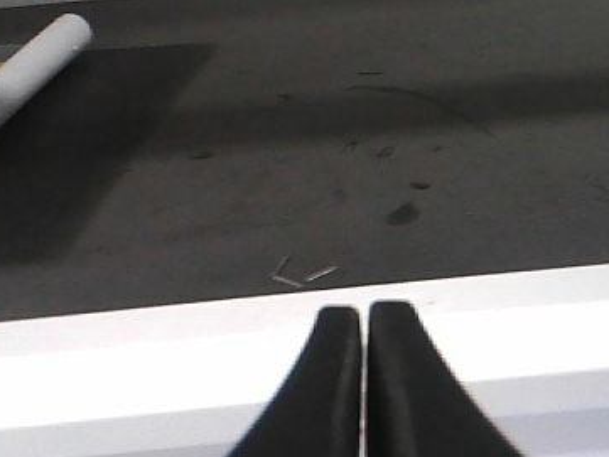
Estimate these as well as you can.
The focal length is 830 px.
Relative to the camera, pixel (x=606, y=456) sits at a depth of 14.0 in.
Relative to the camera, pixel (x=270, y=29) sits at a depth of 33.2 in.
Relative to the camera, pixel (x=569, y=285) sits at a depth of 14.0 in.
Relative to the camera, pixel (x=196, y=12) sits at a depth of 36.9 in.
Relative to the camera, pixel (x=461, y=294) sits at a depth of 14.1 in.
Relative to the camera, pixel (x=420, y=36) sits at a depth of 30.4 in.
